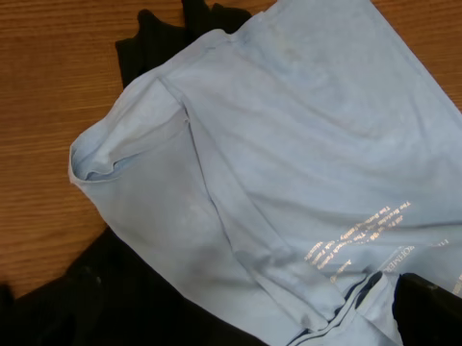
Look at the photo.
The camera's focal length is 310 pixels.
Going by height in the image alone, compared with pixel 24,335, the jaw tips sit higher.
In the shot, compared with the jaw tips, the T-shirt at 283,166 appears higher.
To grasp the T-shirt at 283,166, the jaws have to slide right.
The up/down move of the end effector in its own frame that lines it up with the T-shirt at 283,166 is 6.7 centimeters down.
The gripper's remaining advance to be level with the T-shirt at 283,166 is 22.9 centimeters.
